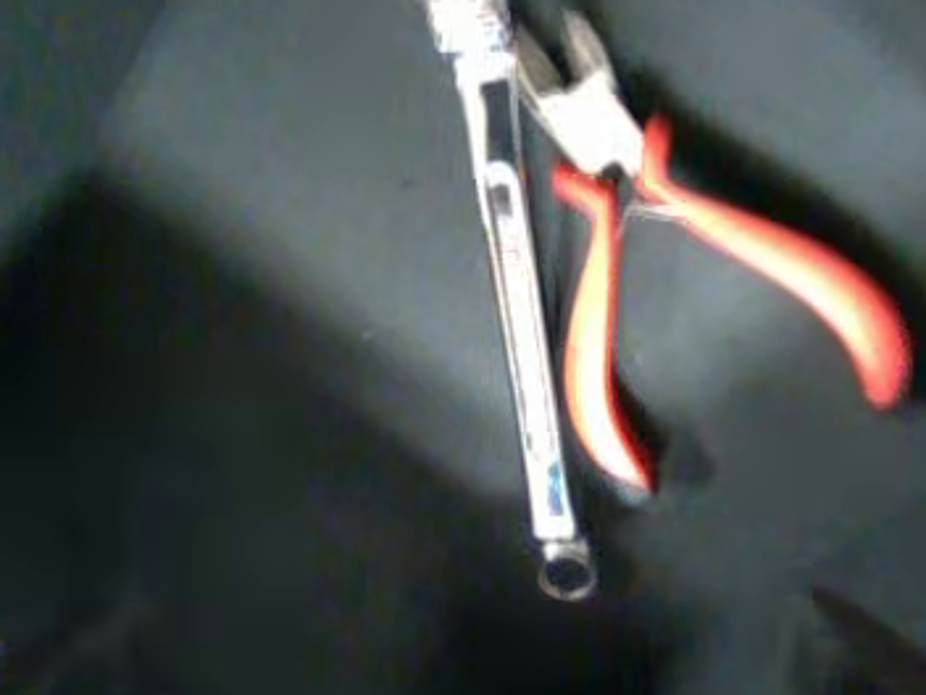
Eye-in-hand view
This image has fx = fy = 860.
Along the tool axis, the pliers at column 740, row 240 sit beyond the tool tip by 8.7 cm.
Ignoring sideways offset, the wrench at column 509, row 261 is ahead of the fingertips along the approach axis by 10.0 cm.
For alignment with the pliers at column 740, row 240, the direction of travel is right.
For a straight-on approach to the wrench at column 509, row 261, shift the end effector 0.8 cm right and 0.5 cm up.
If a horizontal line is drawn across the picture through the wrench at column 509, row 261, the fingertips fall below it.
